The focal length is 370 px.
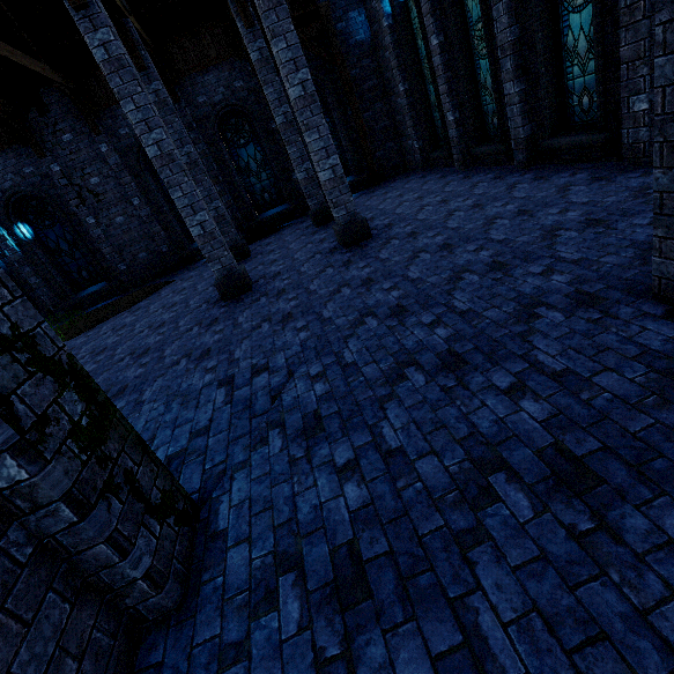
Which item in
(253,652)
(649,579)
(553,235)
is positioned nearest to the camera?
(649,579)

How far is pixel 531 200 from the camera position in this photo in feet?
22.2

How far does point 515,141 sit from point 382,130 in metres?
7.56

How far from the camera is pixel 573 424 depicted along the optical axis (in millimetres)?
2542

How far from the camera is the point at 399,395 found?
137 inches

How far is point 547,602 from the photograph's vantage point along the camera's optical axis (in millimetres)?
1795

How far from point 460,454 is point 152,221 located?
50.1 ft

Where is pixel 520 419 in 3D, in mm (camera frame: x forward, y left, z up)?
(2748, -1370, -609)

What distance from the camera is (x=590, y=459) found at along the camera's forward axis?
2298 millimetres

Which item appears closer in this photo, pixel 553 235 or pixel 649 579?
pixel 649 579

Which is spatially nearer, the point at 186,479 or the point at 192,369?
the point at 186,479

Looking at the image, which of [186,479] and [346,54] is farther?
[346,54]

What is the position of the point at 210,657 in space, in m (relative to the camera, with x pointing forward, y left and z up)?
(2.17, 0.72, -1.83)

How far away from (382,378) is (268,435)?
1.27 metres

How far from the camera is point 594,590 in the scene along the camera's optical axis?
1.77 m

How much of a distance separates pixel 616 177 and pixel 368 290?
468 centimetres

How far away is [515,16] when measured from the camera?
294 inches

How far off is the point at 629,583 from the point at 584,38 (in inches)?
349

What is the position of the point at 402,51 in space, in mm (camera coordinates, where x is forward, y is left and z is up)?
(12322, -2242, 9698)

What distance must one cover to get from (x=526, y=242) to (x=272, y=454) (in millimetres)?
4559

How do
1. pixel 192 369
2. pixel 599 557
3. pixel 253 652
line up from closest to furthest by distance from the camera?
1. pixel 599 557
2. pixel 253 652
3. pixel 192 369

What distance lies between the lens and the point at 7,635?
1720 mm

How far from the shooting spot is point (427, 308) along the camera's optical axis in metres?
4.73
